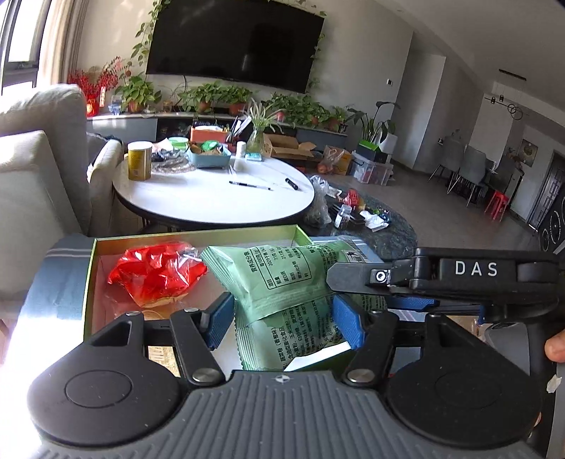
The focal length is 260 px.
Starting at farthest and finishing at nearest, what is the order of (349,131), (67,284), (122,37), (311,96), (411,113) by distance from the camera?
(411,113) > (349,131) > (311,96) > (122,37) > (67,284)

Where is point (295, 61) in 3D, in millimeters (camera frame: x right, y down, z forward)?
(123, -1683, 2139)

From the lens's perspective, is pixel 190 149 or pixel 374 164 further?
pixel 374 164

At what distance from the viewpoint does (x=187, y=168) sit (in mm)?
890

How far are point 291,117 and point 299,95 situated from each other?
29.0 cm

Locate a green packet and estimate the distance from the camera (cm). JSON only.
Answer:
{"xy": [282, 278], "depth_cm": 13.5}

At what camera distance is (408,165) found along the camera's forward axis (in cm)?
390.8

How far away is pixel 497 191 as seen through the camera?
3.34 metres

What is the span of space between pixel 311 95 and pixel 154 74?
155.5cm

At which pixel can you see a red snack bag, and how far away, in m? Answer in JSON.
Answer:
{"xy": [155, 272], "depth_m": 0.226}

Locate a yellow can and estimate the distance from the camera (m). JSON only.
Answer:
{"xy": [140, 161], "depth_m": 0.704}

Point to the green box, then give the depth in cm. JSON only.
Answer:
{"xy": [91, 280], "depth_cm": 20.2}

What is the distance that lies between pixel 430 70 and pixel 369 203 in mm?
3619

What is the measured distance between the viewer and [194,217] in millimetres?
620

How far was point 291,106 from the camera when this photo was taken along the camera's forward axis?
7.589 feet

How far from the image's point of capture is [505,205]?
3.37 metres

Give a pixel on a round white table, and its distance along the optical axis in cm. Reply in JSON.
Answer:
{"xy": [211, 190], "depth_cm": 76.8}

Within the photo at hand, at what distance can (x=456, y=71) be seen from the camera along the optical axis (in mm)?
3036

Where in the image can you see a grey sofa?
(31,176)

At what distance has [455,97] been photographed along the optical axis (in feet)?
10.96

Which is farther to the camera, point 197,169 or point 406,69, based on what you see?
point 406,69

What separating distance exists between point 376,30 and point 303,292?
11.151 feet

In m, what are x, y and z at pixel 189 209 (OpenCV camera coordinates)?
(-0.237, -0.072, 0.648)
